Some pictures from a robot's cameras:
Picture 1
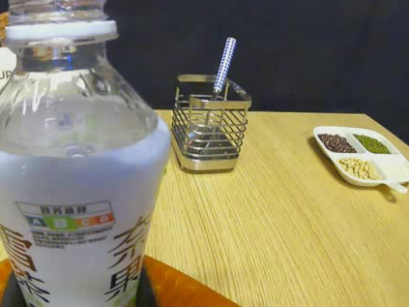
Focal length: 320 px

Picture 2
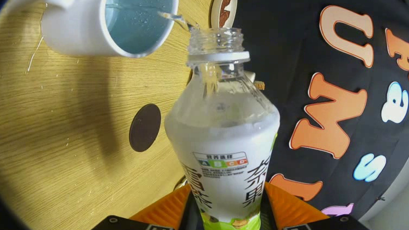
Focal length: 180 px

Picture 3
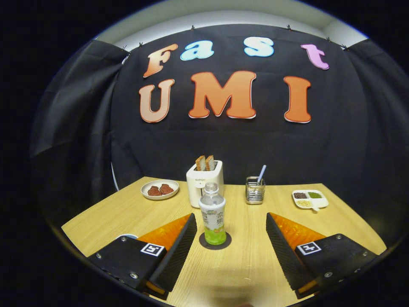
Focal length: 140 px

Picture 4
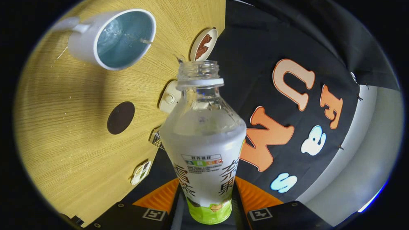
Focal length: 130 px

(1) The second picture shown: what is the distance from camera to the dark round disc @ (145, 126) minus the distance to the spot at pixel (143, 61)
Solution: approx. 7.4 cm
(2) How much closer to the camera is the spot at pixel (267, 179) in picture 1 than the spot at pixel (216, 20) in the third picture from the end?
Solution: 7.2 cm
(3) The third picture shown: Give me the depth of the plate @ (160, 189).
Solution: approx. 64.3 cm
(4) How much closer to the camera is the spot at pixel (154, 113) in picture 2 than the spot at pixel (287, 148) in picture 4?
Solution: 32.1 cm
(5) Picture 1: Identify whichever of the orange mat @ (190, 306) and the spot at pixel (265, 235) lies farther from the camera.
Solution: the spot at pixel (265, 235)
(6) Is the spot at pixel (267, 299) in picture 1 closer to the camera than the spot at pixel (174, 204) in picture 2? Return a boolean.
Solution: false
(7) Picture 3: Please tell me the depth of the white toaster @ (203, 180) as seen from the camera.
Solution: approx. 45.3 cm
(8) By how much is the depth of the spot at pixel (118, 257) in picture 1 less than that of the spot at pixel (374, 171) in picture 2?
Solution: 48.7 cm
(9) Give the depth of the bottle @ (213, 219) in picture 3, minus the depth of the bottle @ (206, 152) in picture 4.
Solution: 19.3 cm
